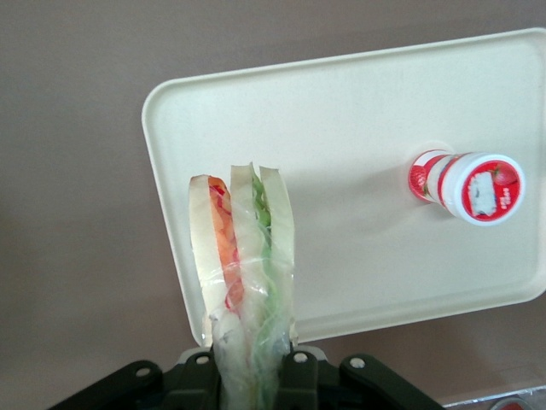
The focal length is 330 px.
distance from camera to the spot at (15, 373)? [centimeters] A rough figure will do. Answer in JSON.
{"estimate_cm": 34}

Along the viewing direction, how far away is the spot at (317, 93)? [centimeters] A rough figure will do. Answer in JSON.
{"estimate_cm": 29}

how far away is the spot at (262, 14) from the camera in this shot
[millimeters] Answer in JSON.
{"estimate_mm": 279}

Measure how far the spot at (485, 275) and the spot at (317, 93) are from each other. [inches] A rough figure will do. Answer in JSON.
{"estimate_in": 10}

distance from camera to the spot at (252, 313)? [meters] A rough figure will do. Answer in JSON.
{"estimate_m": 0.12}

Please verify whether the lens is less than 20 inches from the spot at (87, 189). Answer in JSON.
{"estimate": true}

